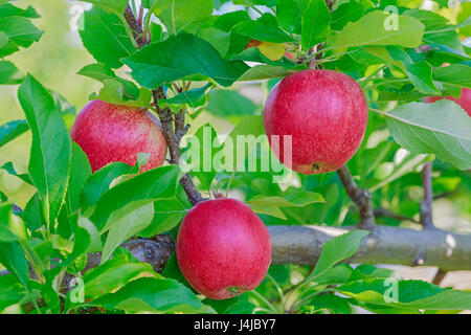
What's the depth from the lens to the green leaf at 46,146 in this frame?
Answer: 49.0 cm
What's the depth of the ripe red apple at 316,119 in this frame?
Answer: 54.5 cm
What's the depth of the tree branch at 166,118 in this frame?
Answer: 58.5 cm
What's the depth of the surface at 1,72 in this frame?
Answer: 63.0 cm
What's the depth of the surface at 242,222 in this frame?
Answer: 56.9 cm
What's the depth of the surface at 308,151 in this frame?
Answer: 55.4 cm
